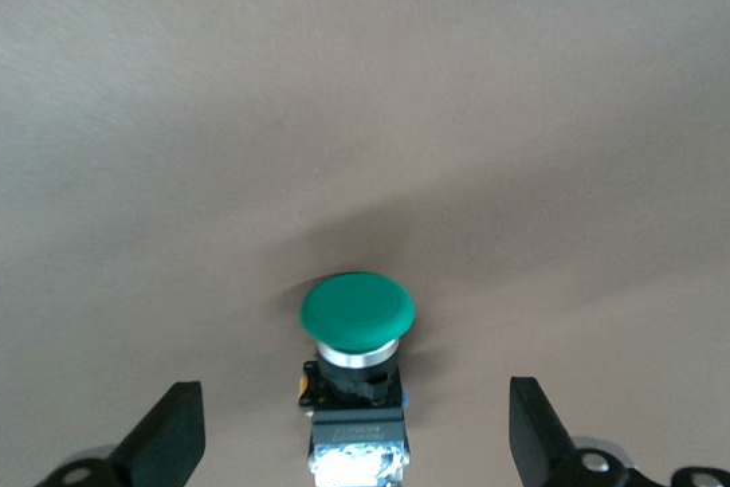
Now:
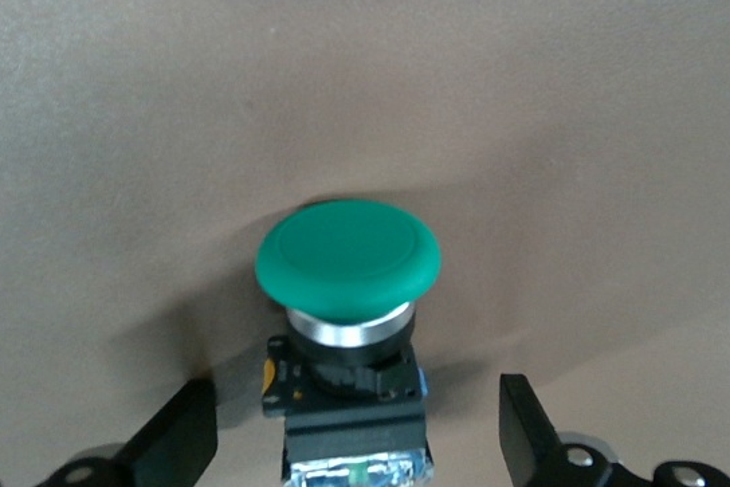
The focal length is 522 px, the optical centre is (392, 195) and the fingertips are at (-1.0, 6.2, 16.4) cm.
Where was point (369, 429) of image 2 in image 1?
[366, 425]
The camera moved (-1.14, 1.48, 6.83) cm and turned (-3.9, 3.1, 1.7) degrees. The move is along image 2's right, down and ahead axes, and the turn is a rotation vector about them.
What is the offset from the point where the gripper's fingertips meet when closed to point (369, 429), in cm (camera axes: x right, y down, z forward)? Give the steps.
Match in image 1: (366, 425)
Lens distortion: small
With the camera's turn undone = (366, 425) rotated by (3.9, -3.1, -1.7) degrees = (345, 386)
Parallax in y = 386 − 429 = -43 px
Pixels from centre = 386 − 195 = 191 px
Depth = (focal length × move down − pixels from centre × move ahead) ÷ parallax = (522 × 1.48 − 191 × 6.83) ÷ (-43) = (772.56 − 1304.53) ÷ (-43) = -531.97 ÷ (-43) = 12.4 cm
Right of the camera = (x − centre x) × depth ÷ focal length = (369 − 392) × 12.4 ÷ 522 = -0.5 cm
Down from the camera = (y − centre y) × depth ÷ focal length = (429 − 195) × 12.4 ÷ 522 = 5.6 cm
Offset = (right, down, depth) − fingertips = (-0.5, 5.6, 12.4) − (-1.0, 6.2, 16.4) = (0.5, -0.6, -4.0) cm
Between the fingers? maybe
